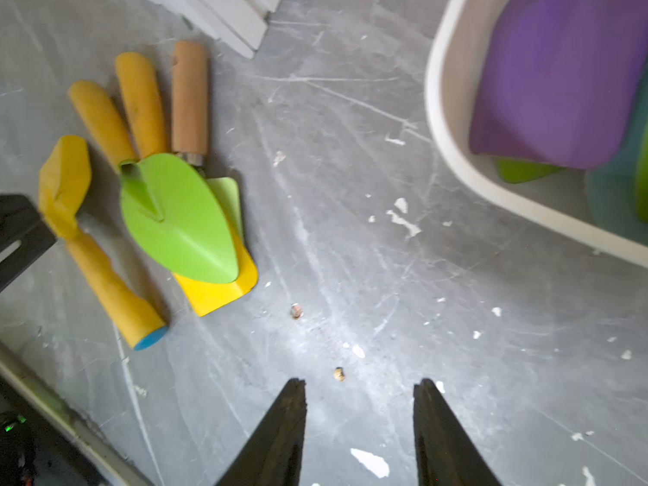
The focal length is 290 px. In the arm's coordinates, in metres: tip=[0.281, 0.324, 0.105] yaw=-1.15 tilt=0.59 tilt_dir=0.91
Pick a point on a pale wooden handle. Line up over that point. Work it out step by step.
Pale wooden handle: at (191, 102)
Spot straight below the gripper: (400, 320)
Error right in the picture ≈ -0.149 m
Error up in the picture ≈ 0.142 m
Picture right, in the arm's axes = (cos(yaw), sin(yaw)) = (cos(-1.15), sin(-1.15)) = (0.408, -0.913)
Picture up, in the arm's axes = (-sin(yaw), cos(yaw)) = (0.913, 0.408)
Move = error right × picture right + error up × picture up = -0.149 × (0.408, -0.913) + 0.142 × (0.913, 0.408) = (0.069, 0.194) m
New position = tip + move = (0.281, 0.324) + (0.069, 0.194) = (0.350, 0.518) m
Length of the move = √(0.069² + 0.194²) = 0.206 m
Lined up already (within 0.02 m)? 0.206 ≥ 0.02, so no
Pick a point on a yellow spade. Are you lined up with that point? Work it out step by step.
Yellow spade: at (64, 171)
Spot straight below the gripper: (400, 320)
Error right in the picture ≈ -0.281 m
Error up in the picture ≈ 0.102 m
Picture right, in the arm's axes = (cos(yaw), sin(yaw)) = (cos(-1.15), sin(-1.15)) = (0.408, -0.913)
Picture up, in the arm's axes = (-sin(yaw), cos(yaw)) = (0.913, 0.408)
Move = error right × picture right + error up × picture up = -0.281 × (0.408, -0.913) + 0.102 × (0.913, 0.408) = (-0.022, 0.298) m
New position = tip + move = (0.281, 0.324) + (-0.022, 0.298) = (0.259, 0.622) m
Length of the move = √((-0.022)² + 0.298²) = 0.299 m
Lined up (within 0.02 m)? 0.299 ≥ 0.02, so no
